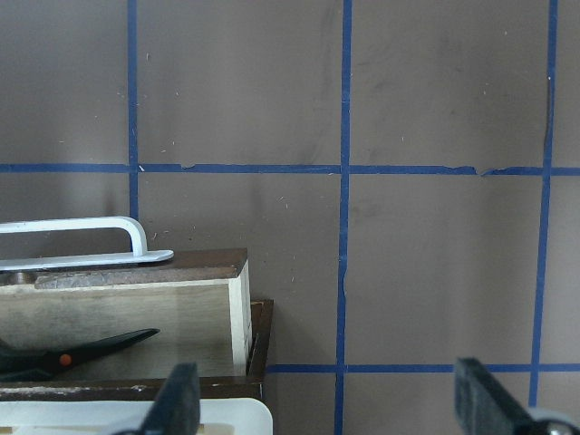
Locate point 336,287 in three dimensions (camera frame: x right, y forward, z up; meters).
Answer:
(0.054, 0.498, -0.081)

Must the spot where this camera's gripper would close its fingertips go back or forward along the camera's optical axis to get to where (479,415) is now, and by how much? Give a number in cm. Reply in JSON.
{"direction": "back", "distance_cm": 3.6}

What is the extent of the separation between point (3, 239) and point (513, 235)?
596 mm

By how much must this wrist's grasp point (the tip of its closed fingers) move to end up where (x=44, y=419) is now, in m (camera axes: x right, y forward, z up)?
(-0.174, 0.114, -0.074)

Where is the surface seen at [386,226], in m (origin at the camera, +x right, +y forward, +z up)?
(0.112, 0.494, -0.008)

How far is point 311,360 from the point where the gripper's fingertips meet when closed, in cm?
36.1

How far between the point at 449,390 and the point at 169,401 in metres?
0.477

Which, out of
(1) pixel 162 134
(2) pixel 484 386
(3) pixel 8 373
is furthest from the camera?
(1) pixel 162 134

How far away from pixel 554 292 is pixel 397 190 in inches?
8.96

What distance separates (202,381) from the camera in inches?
11.52

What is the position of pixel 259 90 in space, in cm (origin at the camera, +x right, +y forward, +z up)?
(-3.6, 47.9, 14.7)

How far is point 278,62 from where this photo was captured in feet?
1.566

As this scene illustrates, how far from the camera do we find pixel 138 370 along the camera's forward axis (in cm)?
36.8

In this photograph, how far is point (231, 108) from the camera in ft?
1.575

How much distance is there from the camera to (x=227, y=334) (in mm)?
369

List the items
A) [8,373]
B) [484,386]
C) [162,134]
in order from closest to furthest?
[484,386]
[8,373]
[162,134]

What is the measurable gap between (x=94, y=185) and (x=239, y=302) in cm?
24.5

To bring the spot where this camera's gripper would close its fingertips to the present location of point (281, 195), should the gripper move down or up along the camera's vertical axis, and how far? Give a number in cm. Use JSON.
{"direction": "up", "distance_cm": 8.5}

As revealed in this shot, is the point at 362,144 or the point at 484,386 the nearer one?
the point at 484,386

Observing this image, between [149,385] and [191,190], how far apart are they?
247mm

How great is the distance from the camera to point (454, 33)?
47.9cm

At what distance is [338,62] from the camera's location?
47.9 centimetres

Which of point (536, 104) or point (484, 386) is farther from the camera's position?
point (536, 104)

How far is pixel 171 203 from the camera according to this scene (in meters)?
0.487

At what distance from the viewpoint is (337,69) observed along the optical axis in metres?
0.479

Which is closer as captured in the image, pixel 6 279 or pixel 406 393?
pixel 6 279

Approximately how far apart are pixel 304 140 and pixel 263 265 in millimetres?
154
